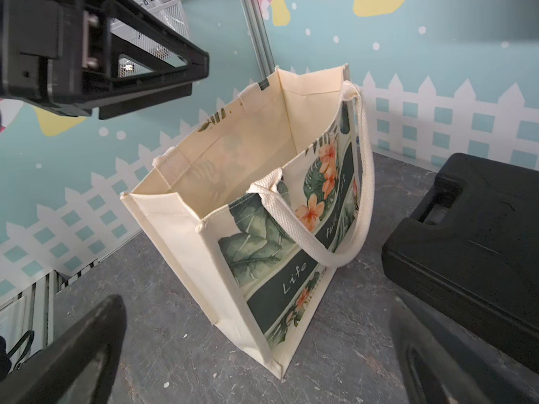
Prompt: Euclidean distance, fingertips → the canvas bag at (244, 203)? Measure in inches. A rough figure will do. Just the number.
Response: 5

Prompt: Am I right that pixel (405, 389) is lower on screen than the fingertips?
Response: yes

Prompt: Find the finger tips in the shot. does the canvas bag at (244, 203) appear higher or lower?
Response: higher

